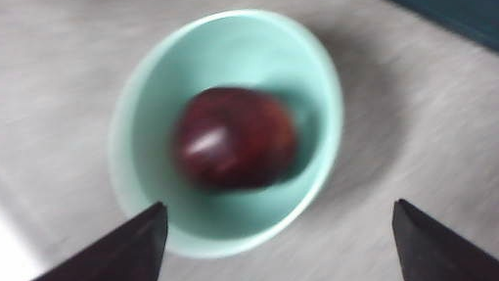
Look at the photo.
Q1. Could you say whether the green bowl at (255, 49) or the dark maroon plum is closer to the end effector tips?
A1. the dark maroon plum

